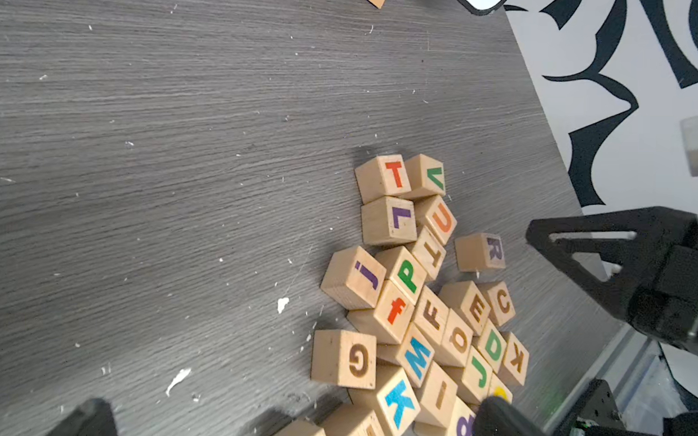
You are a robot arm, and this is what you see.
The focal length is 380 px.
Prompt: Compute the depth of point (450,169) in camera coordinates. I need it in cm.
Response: 42.2cm

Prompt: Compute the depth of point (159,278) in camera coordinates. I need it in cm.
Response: 19.8cm

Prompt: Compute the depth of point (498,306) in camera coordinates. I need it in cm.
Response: 35.5cm

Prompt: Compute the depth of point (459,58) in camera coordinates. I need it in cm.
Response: 49.9cm

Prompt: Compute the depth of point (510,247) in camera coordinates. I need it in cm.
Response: 46.1cm

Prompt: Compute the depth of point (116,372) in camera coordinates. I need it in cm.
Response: 17.4cm

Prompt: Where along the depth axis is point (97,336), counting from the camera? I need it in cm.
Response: 17.1cm

